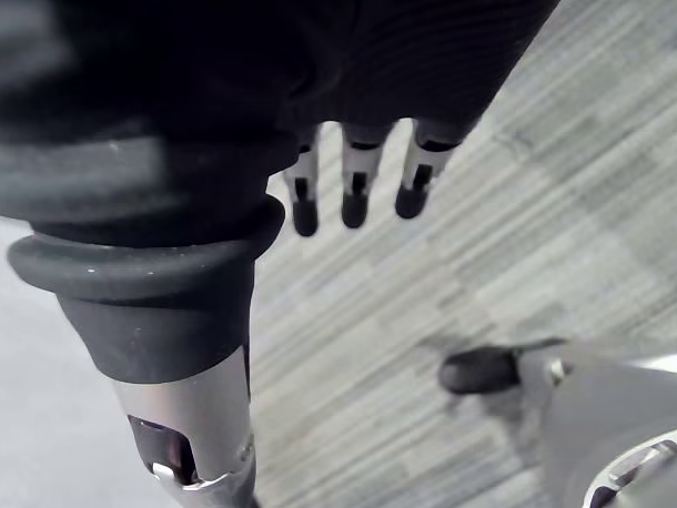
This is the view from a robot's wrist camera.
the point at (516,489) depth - 465 mm
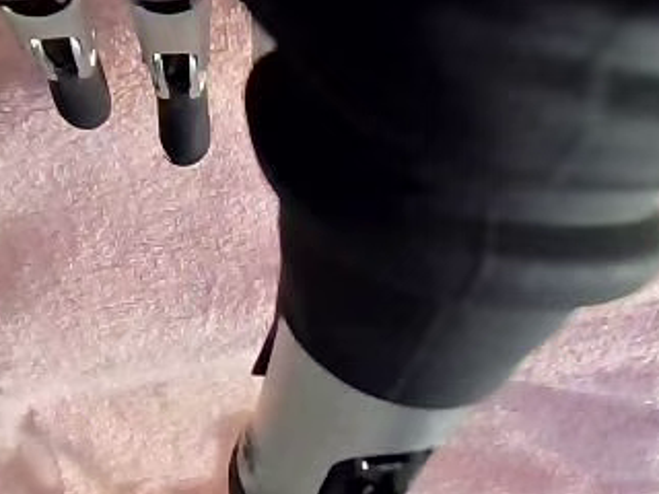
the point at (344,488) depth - 85 mm
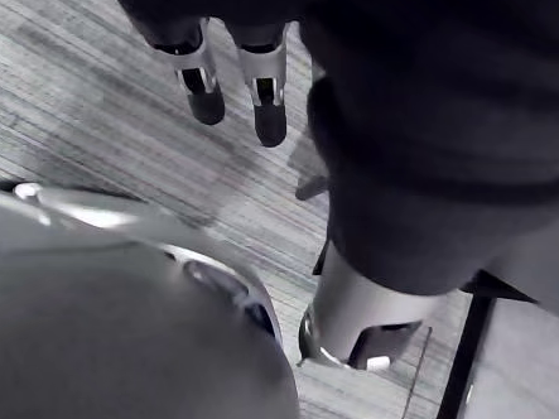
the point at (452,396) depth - 686 mm
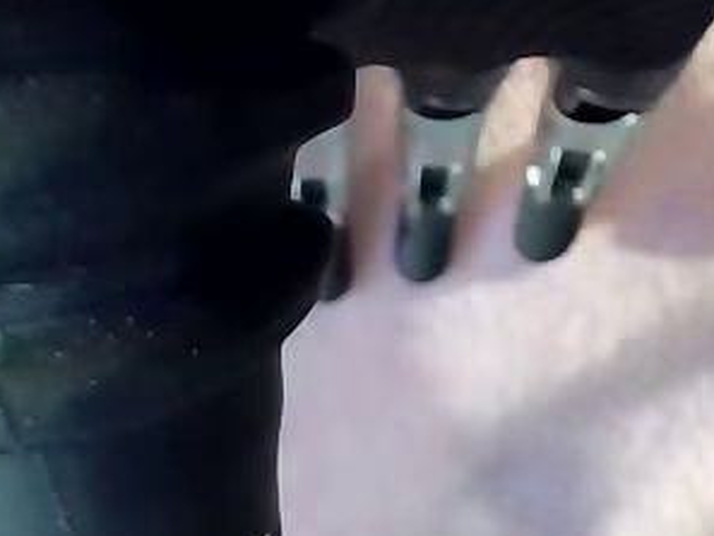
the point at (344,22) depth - 77 mm
